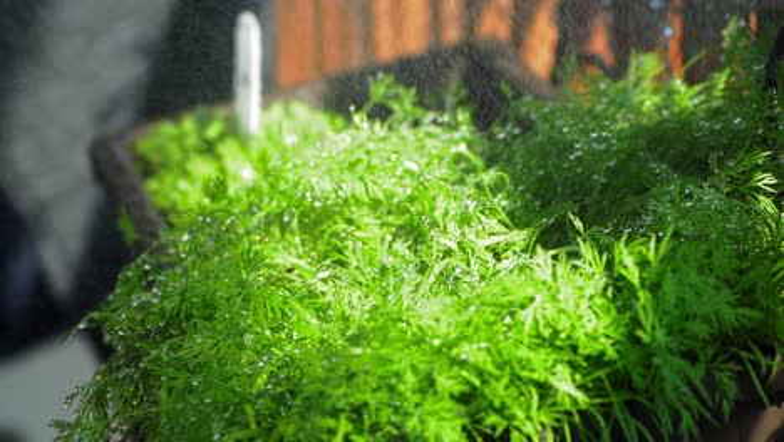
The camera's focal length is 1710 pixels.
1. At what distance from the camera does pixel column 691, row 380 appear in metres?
0.77
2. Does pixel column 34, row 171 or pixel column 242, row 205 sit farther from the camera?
pixel column 34, row 171
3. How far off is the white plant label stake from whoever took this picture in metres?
1.21
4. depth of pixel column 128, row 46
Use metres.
1.38
